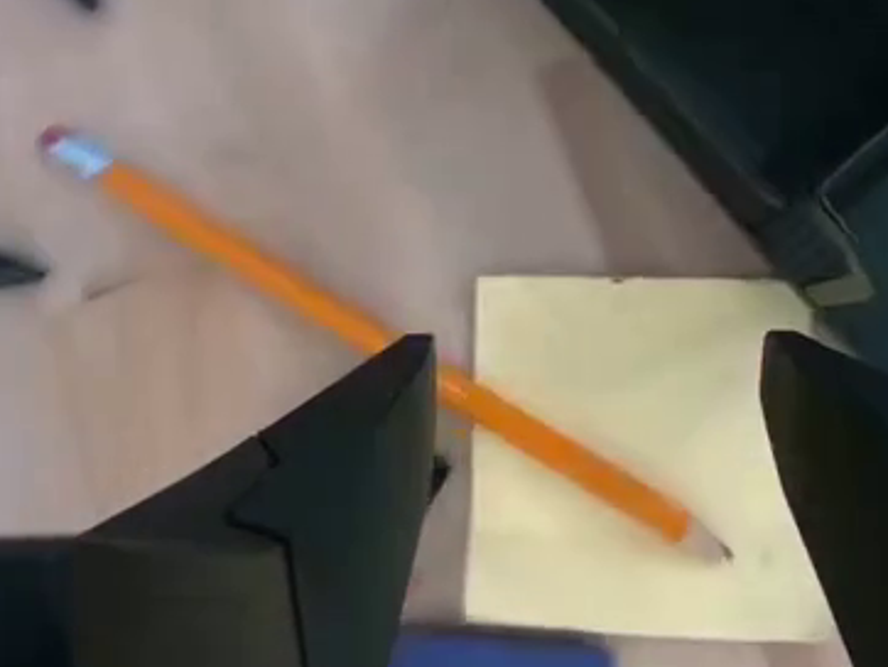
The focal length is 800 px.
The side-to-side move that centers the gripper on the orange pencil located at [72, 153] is 5 in left.
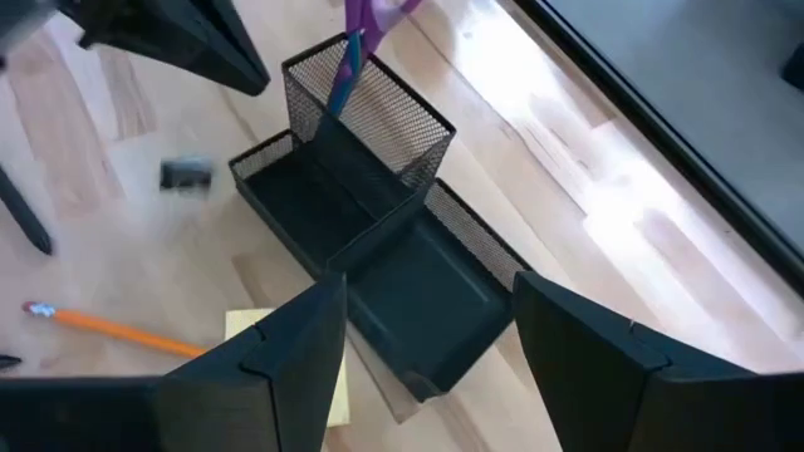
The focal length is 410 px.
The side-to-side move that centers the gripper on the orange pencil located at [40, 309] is 9 in left.
